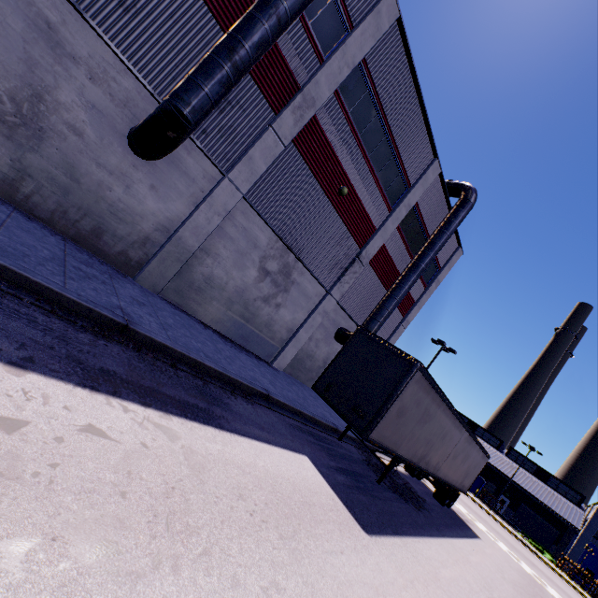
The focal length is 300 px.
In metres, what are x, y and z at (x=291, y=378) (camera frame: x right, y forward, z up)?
(-0.39, 16.53, -4.42)

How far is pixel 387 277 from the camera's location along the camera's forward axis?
62.2 feet

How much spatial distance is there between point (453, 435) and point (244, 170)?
14116 millimetres

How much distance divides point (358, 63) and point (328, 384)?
41.5 ft

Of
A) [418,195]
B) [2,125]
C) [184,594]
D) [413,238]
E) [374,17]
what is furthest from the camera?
[413,238]

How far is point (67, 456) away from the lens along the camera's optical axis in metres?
2.99

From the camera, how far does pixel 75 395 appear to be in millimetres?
3812

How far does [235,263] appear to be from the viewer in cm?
1251

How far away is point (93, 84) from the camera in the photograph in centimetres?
805

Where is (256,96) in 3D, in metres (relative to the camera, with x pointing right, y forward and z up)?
(-1.50, 10.52, 7.11)

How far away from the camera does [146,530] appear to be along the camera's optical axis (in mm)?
2891

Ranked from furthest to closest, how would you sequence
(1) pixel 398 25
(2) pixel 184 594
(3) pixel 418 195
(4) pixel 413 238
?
(4) pixel 413 238, (3) pixel 418 195, (1) pixel 398 25, (2) pixel 184 594

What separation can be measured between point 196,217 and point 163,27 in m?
5.24

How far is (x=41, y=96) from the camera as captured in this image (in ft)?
24.9

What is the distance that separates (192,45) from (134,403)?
10.2 m

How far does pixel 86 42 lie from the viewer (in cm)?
769

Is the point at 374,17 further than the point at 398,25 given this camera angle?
No

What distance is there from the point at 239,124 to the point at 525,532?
219 feet

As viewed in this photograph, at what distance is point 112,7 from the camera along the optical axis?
7719 mm

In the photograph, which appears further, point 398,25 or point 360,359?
point 398,25

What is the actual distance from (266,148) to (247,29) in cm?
355

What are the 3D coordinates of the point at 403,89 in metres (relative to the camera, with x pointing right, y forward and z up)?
(4.91, 14.09, 9.89)

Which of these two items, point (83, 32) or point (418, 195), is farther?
point (418, 195)
